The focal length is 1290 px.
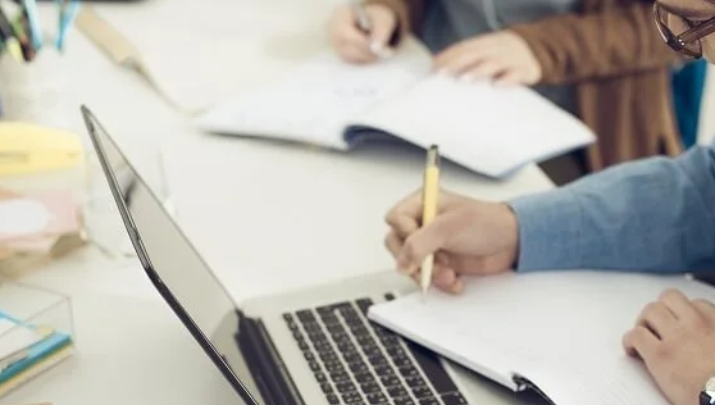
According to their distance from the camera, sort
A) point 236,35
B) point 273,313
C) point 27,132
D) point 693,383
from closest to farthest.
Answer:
point 693,383
point 273,313
point 27,132
point 236,35

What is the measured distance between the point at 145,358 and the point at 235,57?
2.53 feet

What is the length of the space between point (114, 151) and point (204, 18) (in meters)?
0.92

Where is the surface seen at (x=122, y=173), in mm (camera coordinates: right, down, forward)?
(-212, -26, 1184)

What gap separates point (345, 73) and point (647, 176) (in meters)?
0.56

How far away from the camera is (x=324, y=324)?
4.23 feet

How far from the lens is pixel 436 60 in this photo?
1820mm

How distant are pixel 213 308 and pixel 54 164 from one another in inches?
18.7

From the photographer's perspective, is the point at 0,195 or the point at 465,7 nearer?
the point at 0,195

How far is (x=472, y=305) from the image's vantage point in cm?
130

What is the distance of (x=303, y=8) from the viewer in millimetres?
2127

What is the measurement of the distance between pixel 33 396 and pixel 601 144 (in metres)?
1.11

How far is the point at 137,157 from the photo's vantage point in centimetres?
165

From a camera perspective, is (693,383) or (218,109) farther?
(218,109)

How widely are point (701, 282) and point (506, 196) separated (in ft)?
0.82

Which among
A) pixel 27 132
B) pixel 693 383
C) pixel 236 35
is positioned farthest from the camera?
pixel 236 35

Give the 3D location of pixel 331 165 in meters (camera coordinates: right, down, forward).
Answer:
(-0.03, -0.05, 1.64)

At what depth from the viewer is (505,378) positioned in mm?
1151

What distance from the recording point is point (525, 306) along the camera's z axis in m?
1.29

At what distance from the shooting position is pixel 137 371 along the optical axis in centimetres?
124

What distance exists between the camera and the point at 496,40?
5.97ft

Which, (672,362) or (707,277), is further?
(707,277)

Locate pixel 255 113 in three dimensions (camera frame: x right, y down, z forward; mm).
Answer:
(-135, -118, 1725)
